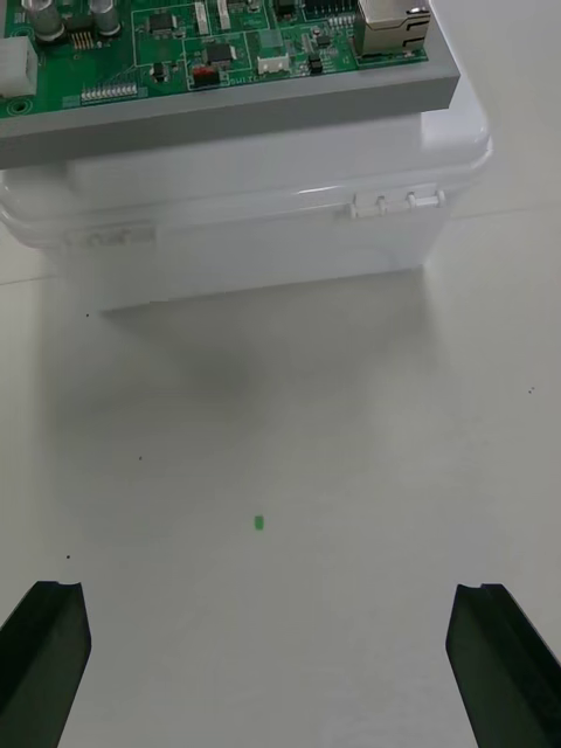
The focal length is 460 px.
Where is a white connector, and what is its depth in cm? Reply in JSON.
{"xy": [18, 63], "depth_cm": 17.4}
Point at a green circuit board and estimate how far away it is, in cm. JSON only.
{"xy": [172, 53], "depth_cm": 18.7}
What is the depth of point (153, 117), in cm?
17.6
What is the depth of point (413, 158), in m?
0.221
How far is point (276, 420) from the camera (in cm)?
29.6
